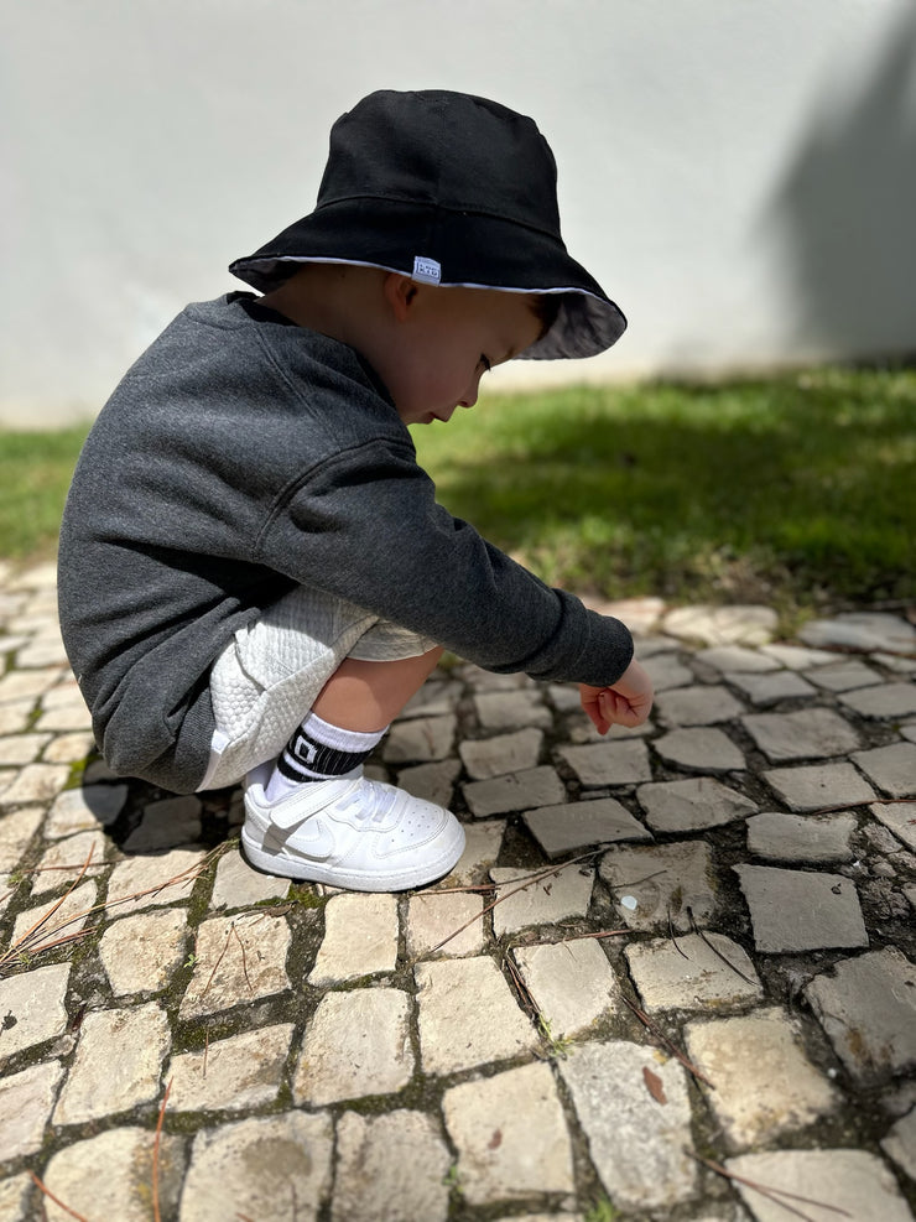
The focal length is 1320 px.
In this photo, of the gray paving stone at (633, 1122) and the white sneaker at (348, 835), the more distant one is the white sneaker.
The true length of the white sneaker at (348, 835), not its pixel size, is 172 millimetres.
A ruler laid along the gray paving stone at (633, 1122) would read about 110 millimetres.
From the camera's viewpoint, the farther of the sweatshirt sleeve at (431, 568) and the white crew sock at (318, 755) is the white crew sock.
